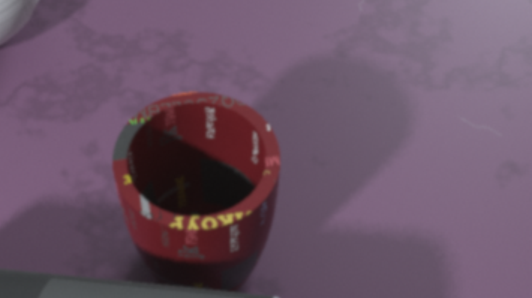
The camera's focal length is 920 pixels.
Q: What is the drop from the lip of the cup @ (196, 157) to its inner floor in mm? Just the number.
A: 50
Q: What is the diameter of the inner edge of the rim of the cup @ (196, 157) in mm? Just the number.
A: 40
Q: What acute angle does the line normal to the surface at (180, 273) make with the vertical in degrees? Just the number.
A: 84
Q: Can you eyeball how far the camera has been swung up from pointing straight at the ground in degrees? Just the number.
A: 36
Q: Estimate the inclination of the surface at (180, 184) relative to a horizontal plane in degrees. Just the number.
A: 81
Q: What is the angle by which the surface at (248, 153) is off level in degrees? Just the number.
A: 88
